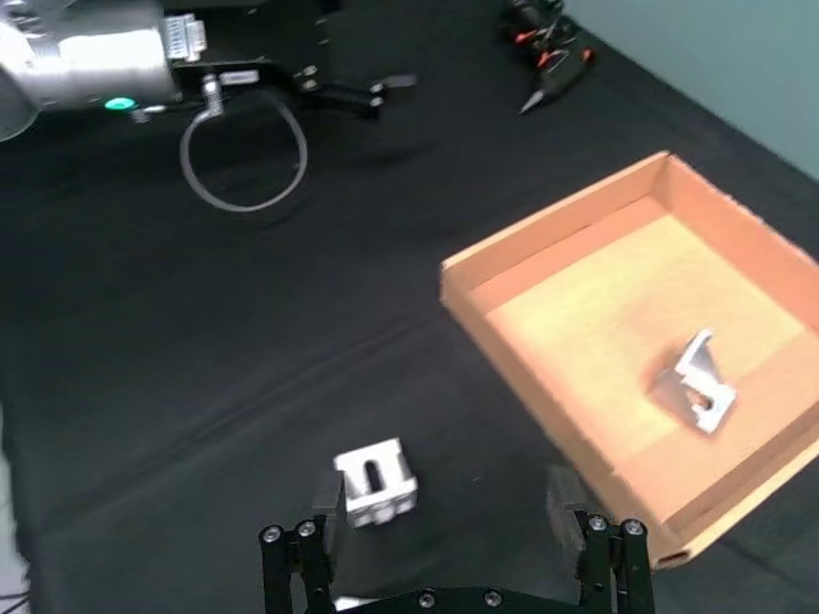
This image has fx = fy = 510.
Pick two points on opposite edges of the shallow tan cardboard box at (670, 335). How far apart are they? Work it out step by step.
Actual size ~ 20.2 cm
Opposite edges: (563, 201), (786, 480)
Size in pixels = sqrt((786 - 563)**2 + (480 - 201)**2) = 357 px
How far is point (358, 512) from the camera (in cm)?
24.8
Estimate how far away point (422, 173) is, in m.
0.415
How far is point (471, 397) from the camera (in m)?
0.307
